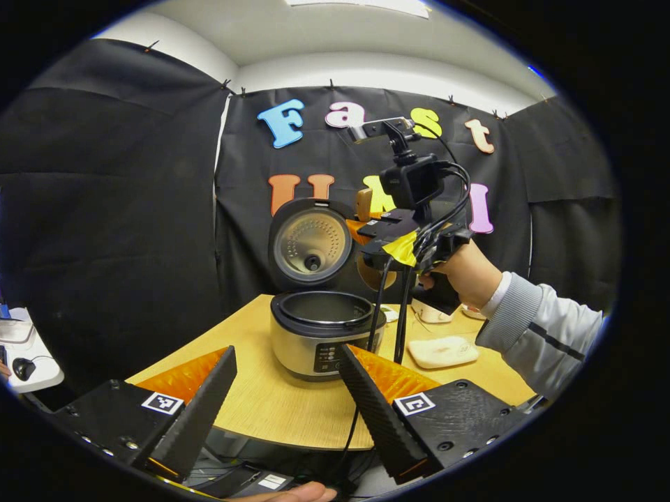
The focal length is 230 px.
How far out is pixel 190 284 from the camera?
2.858 feet

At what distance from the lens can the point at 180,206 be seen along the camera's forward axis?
2.667 ft

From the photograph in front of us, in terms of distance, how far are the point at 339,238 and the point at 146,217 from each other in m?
0.78

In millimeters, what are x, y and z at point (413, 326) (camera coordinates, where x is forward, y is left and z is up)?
(720, -289, -299)

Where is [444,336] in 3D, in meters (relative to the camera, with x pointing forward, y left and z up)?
(0.631, -0.379, -0.314)

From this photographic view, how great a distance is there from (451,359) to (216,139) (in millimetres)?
1494

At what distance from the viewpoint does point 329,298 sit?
51.9cm

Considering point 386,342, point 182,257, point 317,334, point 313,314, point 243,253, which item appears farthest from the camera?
point 243,253

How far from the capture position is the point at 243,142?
3.325ft

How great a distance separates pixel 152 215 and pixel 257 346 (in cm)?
73.6

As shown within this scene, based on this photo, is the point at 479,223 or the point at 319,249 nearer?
the point at 319,249

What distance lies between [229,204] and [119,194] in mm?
558

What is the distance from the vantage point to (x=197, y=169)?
0.89 m

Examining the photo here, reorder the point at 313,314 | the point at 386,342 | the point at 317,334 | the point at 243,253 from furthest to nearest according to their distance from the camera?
the point at 243,253 → the point at 386,342 → the point at 313,314 → the point at 317,334

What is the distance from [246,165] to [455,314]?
1.27 m

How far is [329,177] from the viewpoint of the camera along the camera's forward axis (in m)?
1.03

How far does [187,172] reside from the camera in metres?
0.83

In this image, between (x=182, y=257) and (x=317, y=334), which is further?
(x=182, y=257)

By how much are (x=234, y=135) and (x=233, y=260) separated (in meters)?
0.80

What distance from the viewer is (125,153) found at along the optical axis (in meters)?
0.50

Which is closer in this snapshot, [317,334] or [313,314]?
[317,334]

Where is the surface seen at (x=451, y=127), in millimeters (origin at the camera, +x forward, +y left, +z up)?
(963, -708, 785)

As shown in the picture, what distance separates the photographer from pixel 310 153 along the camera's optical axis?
1031 millimetres
